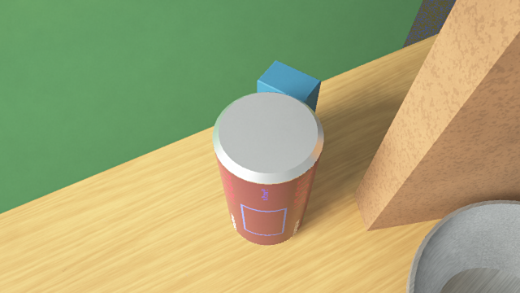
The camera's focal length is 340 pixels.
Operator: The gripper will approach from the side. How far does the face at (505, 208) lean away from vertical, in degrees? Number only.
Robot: 10
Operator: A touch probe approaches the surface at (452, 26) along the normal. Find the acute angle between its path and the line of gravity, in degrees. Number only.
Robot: 90
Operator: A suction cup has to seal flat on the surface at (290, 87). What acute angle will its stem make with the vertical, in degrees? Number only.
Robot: 0
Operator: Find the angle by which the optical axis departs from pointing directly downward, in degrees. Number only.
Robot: 33
